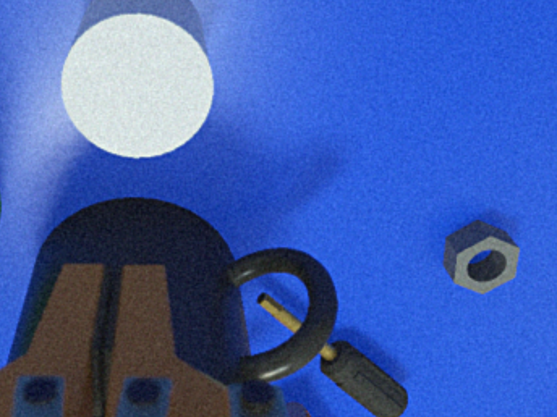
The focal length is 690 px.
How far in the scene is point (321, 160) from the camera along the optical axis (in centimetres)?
28.1

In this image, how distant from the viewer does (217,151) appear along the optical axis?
0.892 feet

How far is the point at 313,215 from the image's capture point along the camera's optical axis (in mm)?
294

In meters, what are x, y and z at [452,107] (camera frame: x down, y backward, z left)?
(-0.040, -0.278, -0.067)

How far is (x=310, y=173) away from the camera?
283 mm

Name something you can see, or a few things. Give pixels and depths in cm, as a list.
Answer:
- cylinder (138,68): 19.7 cm
- screwdriver (350,369): 31.6 cm
- nut (489,265): 31.3 cm

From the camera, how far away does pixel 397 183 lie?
0.29m

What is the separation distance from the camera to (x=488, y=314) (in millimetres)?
335

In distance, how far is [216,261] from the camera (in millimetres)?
267

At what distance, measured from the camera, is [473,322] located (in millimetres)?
336
